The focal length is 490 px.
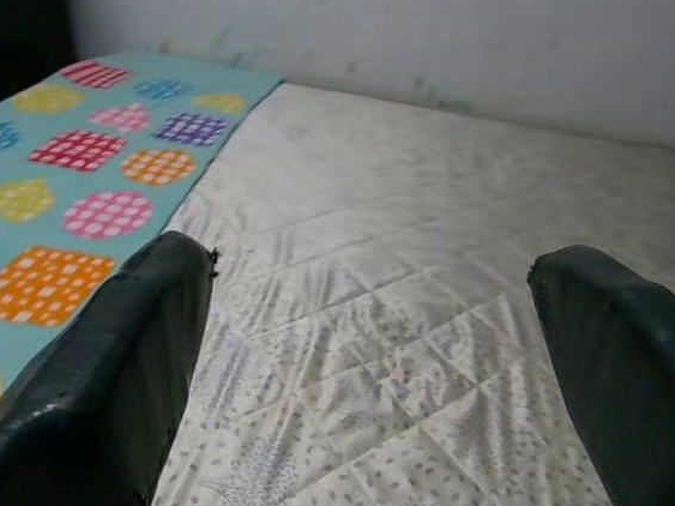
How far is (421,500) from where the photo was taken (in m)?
0.451

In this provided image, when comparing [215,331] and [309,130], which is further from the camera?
[309,130]

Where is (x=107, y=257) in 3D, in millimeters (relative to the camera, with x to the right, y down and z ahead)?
(-312, 6, 664)

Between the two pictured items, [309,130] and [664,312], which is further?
[309,130]

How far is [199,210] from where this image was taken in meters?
0.774

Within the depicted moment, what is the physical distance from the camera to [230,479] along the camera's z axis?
1.461ft

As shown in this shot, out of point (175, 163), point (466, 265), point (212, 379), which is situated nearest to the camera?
point (212, 379)

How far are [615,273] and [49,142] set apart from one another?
1.000 m

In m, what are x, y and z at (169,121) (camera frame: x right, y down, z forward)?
(-0.344, -0.269, 0.999)

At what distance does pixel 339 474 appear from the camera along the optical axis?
46.1 cm

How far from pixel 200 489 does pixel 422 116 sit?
991 millimetres

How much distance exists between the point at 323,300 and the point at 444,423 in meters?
0.214

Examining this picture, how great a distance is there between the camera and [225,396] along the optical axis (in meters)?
0.511

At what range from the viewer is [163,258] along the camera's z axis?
80 mm

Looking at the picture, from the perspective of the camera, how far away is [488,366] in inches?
23.21

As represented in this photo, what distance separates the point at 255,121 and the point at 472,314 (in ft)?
2.131

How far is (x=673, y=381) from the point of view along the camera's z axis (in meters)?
0.064

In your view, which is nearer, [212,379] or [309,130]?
[212,379]

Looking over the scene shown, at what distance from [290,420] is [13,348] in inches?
12.18

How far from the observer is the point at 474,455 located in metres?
0.494

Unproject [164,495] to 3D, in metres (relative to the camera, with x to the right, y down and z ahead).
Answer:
(-0.149, 0.209, 0.427)

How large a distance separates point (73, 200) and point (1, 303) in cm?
22.8

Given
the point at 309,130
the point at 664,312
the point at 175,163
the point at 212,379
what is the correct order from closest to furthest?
the point at 664,312
the point at 212,379
the point at 175,163
the point at 309,130
